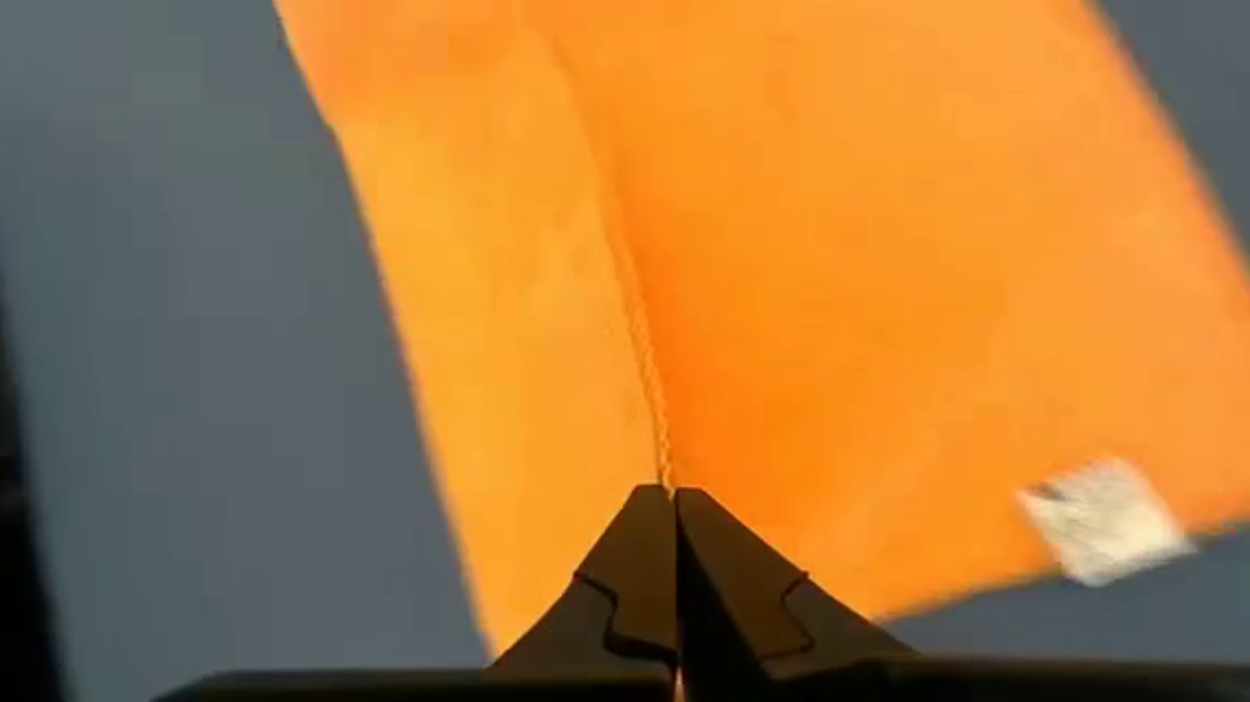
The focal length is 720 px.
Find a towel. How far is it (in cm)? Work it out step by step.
Pixel: (873, 264)
Endpoints: (398, 325), (1237, 249)
Apparent size = √((1237 − 398)² + (325 − 249)²) = 842 px
Physical size ≈ 22.1 cm
Distance = focal length × physical size ÷ apparent size = 720 × 22.1 ÷ 842 = 18.9 cm
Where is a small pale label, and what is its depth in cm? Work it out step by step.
Pixel: (1091, 521)
Endpoints: (1084, 465), (1129, 575)
Apparent size = √((1129 − 1084)² + (575 − 465)²) = 119 px
Physical size ≈ 2.4 cm
Distance = focal length × physical size ÷ apparent size = 720 × 2.4 ÷ 119 = 14.5 cm
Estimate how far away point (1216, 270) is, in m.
0.15
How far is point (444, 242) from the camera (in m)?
0.24
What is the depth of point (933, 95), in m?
0.17
